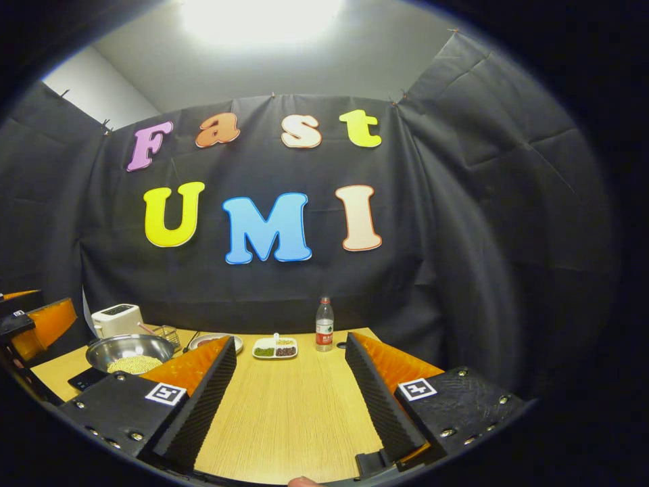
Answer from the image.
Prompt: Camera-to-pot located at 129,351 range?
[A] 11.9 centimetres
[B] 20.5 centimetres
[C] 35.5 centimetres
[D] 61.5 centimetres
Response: C

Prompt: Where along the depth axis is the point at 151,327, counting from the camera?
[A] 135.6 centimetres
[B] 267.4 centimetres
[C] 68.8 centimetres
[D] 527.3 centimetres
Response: C

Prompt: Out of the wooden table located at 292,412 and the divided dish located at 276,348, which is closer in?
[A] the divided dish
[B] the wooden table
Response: B

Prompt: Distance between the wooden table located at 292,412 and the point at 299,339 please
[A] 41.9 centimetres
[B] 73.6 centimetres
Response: A

